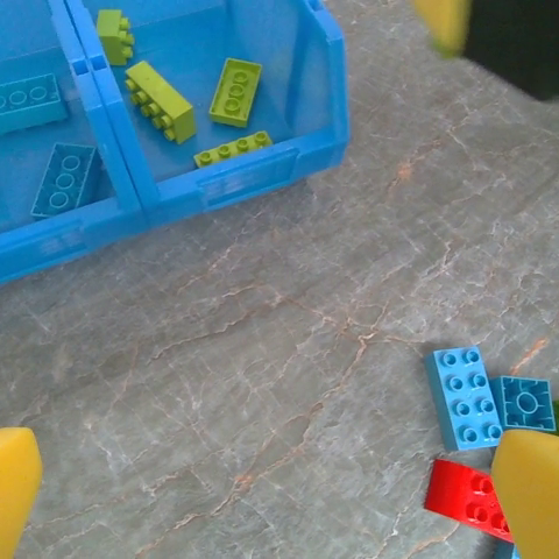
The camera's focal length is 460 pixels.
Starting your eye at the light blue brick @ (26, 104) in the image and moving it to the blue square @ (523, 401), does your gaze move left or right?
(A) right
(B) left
(A) right
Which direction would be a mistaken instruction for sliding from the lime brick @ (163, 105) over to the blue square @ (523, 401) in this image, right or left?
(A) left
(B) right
(A) left
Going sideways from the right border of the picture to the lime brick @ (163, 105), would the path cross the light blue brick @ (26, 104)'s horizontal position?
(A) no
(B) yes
(A) no
